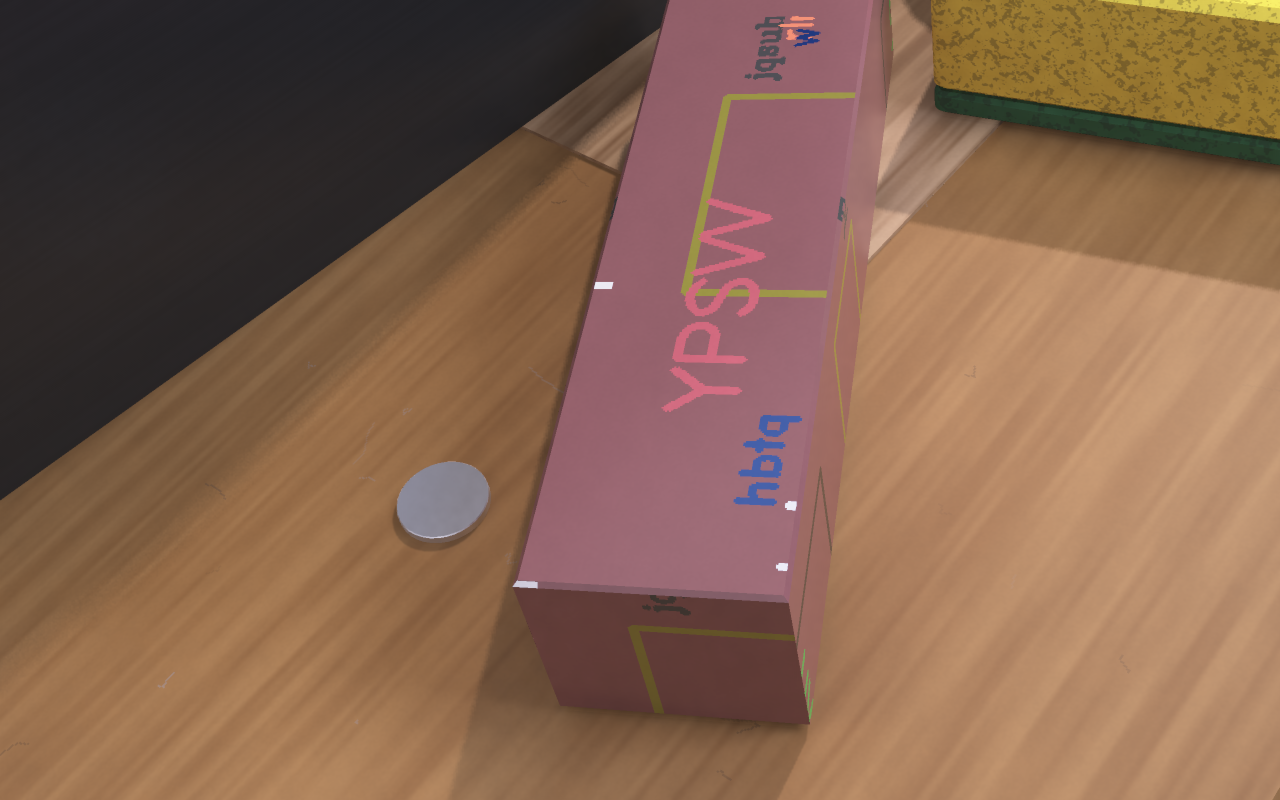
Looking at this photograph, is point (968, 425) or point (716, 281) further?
point (968, 425)

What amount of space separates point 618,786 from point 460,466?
78 mm

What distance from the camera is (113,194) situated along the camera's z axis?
1.068 ft

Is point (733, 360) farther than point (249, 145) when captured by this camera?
No

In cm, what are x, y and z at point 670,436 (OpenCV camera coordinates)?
(0.5, 0.6, 27.4)

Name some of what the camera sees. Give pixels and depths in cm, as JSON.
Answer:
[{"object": "box", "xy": [715, 371], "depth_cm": 28.2}]

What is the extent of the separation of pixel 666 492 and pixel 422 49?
0.462 feet

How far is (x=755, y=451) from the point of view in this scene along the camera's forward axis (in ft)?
0.883

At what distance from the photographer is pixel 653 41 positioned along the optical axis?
0.407 m

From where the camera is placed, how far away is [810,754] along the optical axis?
0.909 feet

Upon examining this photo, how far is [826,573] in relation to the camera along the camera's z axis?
0.294 metres

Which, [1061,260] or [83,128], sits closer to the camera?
[83,128]

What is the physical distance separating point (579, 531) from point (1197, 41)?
165mm

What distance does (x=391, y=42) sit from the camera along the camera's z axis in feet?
1.162

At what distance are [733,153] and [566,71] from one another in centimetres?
9.1

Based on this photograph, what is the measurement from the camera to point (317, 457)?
33.8 centimetres

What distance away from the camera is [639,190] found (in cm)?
31.4

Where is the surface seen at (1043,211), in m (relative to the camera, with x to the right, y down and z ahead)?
(0.085, -0.040, 0.349)
